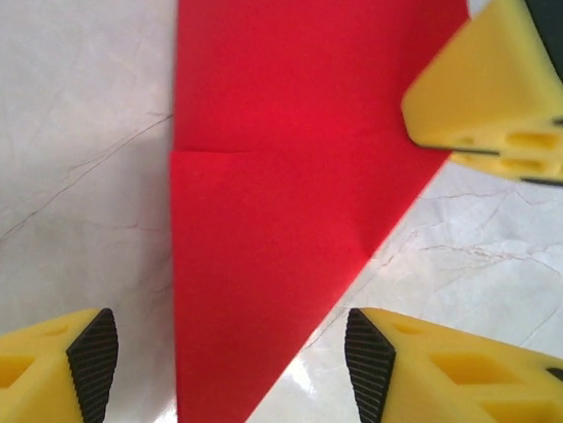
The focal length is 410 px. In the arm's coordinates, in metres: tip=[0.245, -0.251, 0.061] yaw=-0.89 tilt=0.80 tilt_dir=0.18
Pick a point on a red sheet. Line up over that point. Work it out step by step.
Red sheet: at (309, 28)
Spot straight below the gripper: (181, 316)
Error right in the image: about 0.049 m
Error up in the image: about 0.105 m
Image right, in the arm's axes = (cos(yaw), sin(yaw)) = (cos(-0.89), sin(-0.89)) = (0.629, -0.777)
Image up, in the arm's axes = (-sin(yaw), cos(yaw)) = (0.777, 0.629)
Move = error right * image right + error up * image up = 0.049 * (0.629, -0.777) + 0.105 * (0.777, 0.629) = (0.112, 0.028) m
Target = tip + move = (0.245, -0.251) + (0.112, 0.028) = (0.357, -0.223) m
Length of the move = sqrt(0.112^2 + 0.028^2) = 0.115 m
Lined up before moving (within 0.02 m)? 0.115 >= 0.02, so no
